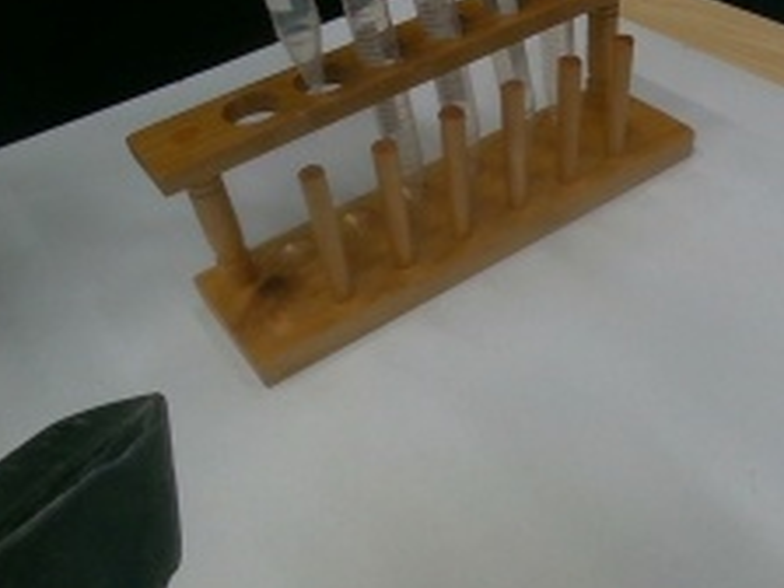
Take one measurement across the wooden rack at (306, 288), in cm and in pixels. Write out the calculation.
True size ≈ 19.2 cm
Edge pixels: (219, 250), (632, 49)
Apparent size = √((632 - 219)² + (250 - 49)²) = 459 px
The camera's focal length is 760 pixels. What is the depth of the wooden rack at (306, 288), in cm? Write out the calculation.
Distance from the camera = focal length × true size / apparent size = 760 × 19.2 / 459 = 31.8 cm
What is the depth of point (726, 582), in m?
0.234
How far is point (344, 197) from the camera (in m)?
0.388
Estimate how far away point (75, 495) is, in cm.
6.6
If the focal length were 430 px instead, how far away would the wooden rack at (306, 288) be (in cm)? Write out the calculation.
Distance from the camera = focal length × true size / apparent size = 430 × 19.2 / 459 = 18.0 cm
